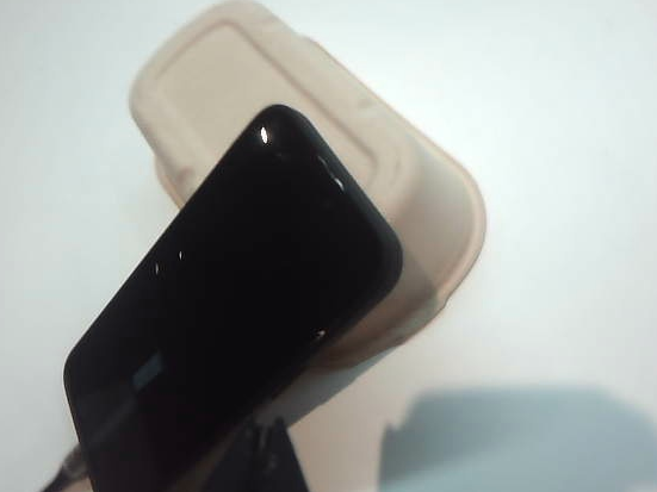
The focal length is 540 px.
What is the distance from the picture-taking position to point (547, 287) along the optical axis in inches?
8.32

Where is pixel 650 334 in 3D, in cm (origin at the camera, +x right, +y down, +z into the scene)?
(11.3, 3.1, 19.4)

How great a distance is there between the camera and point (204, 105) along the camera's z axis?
0.238m

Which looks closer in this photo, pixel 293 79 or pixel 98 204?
pixel 293 79

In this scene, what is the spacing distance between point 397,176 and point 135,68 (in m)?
0.230

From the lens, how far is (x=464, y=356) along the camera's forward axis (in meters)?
0.212

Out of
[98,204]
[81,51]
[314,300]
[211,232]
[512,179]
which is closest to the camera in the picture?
[314,300]

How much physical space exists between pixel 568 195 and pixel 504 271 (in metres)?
0.040

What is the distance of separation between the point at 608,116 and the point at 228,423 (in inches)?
7.62

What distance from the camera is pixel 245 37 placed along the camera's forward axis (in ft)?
0.801

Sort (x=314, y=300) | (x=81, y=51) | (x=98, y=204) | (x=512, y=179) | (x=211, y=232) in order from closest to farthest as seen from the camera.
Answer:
(x=314, y=300)
(x=211, y=232)
(x=512, y=179)
(x=98, y=204)
(x=81, y=51)

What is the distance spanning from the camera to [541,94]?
241 mm

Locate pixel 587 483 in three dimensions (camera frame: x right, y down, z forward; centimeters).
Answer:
(8.5, 7.8, 18.4)

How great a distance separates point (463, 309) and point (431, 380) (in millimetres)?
31

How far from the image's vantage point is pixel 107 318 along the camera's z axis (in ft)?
0.742

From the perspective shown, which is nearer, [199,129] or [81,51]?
[199,129]

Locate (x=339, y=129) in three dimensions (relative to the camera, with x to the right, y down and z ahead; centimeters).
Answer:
(0.4, -4.5, 20.8)

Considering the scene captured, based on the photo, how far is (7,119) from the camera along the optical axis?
37.0 cm

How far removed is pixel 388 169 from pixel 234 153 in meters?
0.056

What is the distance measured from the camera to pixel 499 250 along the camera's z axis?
0.223 metres

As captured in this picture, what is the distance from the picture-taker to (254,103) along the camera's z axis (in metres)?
0.228

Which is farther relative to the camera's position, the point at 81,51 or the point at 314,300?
the point at 81,51

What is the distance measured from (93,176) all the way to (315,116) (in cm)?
17.2
